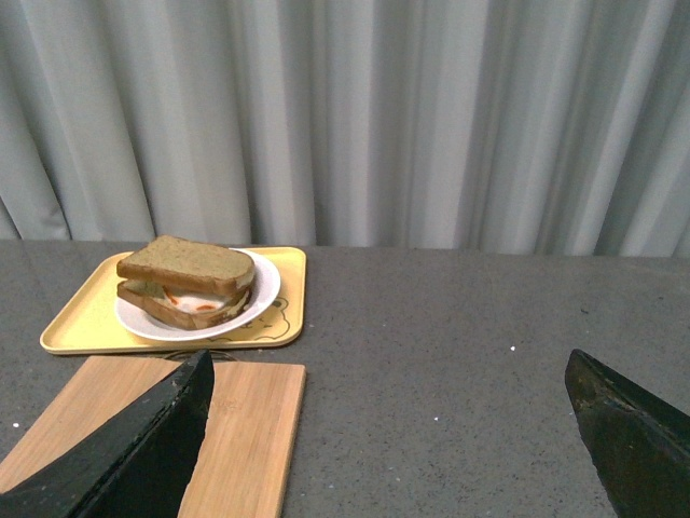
Checking the point at (608, 24) against the point at (149, 478), the farther from the camera turns out to be the point at (608, 24).
The distance between the lens and the point at (232, 21) is 57.4 cm.
From the camera's viewpoint, the closer of the point at (173, 413) and the point at (447, 357) is the point at (173, 413).
The image puts the point at (409, 235) at a depth of 73.6 cm.
The point at (432, 391) appears at a camera distance of 43.8 cm.
